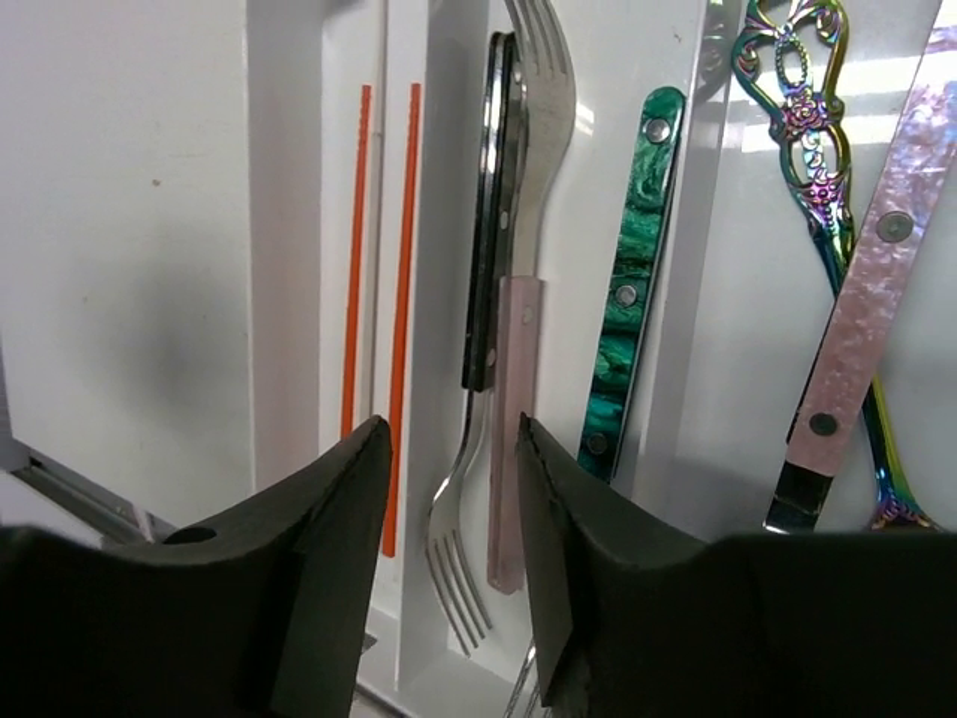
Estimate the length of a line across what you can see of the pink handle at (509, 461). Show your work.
Real size ≈ 11.6 cm
Edge pixels: (501, 591), (522, 277)
Apparent size = √((522 − 501)² + (591 − 277)²) = 315 px
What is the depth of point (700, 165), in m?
0.157
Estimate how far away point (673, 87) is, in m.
0.154
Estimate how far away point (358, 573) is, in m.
0.107
